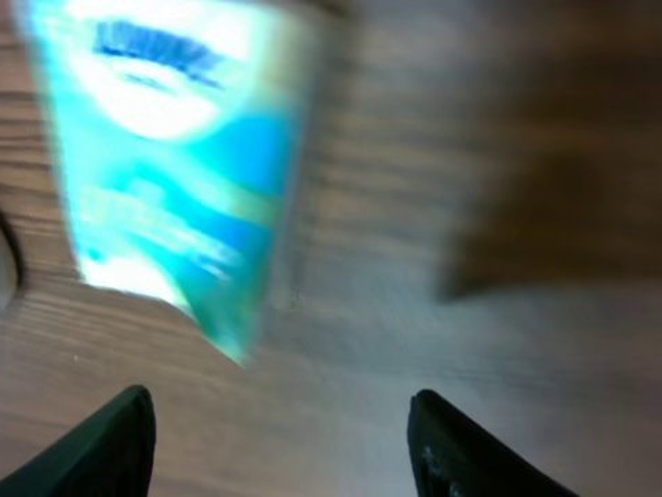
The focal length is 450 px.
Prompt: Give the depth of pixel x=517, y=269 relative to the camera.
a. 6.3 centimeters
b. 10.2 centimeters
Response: b. 10.2 centimeters

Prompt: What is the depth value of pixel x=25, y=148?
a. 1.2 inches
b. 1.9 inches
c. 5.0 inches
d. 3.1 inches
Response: c. 5.0 inches

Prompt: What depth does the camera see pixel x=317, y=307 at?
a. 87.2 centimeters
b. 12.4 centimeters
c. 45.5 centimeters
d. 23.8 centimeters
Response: b. 12.4 centimeters

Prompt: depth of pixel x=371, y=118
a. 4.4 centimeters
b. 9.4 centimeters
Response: b. 9.4 centimeters

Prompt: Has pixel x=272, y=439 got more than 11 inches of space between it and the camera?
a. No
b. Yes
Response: a. No

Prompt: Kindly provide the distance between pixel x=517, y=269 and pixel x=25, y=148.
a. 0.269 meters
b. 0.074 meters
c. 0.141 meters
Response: c. 0.141 meters

